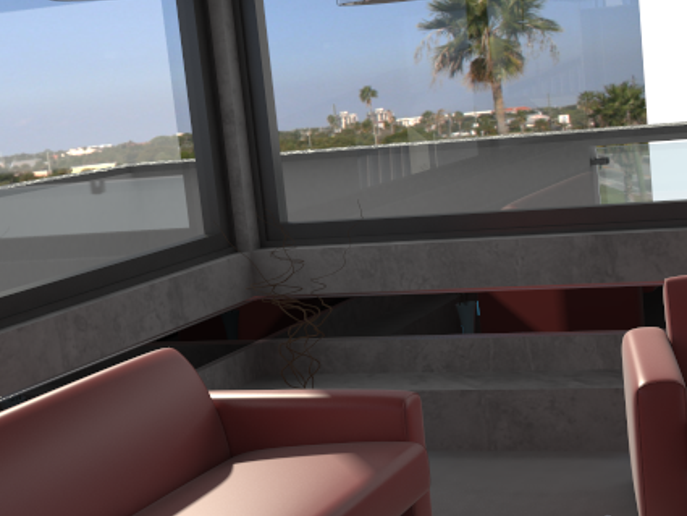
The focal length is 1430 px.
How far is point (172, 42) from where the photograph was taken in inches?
285

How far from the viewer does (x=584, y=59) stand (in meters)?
6.90

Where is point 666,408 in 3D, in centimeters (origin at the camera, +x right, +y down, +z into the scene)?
(114, 53, 498)

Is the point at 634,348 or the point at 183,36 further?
the point at 183,36

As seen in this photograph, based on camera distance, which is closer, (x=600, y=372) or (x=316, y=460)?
(x=316, y=460)

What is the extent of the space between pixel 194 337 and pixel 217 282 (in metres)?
0.36

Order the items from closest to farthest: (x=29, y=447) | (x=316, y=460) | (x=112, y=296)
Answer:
(x=29, y=447)
(x=316, y=460)
(x=112, y=296)

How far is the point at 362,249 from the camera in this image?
24.0 ft

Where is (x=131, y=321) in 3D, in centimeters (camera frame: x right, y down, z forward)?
(-95, 29, 652)

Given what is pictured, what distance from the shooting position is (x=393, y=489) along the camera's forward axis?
4.79 m

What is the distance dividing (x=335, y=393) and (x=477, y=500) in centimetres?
109

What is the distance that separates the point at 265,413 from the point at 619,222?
2359mm

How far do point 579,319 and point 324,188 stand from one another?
5.09ft

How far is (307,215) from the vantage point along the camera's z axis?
762 cm

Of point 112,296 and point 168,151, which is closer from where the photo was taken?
point 112,296

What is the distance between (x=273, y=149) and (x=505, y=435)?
6.56ft

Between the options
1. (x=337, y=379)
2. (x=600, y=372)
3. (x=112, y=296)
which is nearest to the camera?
(x=112, y=296)

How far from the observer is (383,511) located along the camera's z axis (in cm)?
471

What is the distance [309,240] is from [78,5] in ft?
5.78

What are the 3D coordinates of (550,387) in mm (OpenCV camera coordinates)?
(970, 606, 6652)

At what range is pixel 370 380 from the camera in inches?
284

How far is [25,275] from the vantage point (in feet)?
19.9

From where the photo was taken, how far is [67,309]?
613 centimetres
